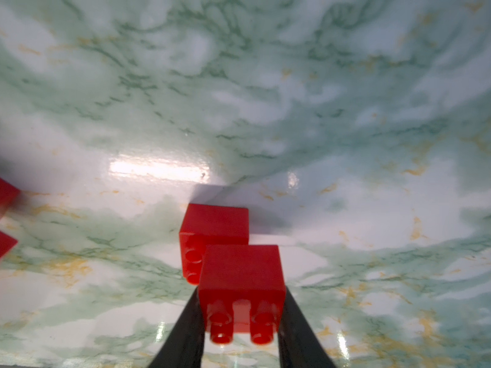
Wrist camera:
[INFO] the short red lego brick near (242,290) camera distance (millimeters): 70
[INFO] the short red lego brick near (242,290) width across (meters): 0.030
